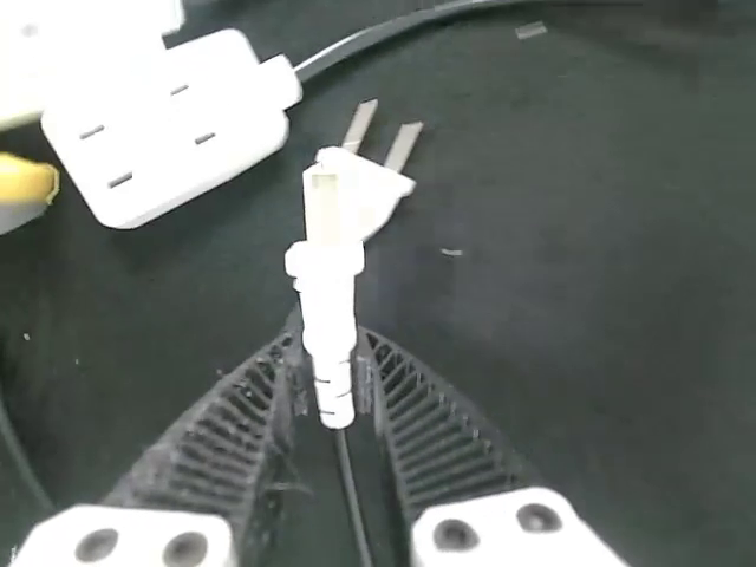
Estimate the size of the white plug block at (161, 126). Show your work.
Actual span ~ 5.6 cm
Opposite edges: (70, 174), (287, 62)
Span in the image = sqrt((287 - 70)**2 + (174 - 62)**2) = 244 px
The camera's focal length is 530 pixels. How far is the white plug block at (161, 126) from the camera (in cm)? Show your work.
Distance from the camera = focal length * actual span / span in the image = 530 * 5.6 / 244 = 12.2 cm
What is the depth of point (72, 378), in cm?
14.6
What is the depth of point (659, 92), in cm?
15.6
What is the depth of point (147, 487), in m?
0.08
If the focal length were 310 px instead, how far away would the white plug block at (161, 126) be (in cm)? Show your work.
Distance from the camera = focal length * actual span / span in the image = 310 * 5.6 / 244 = 7.1 cm
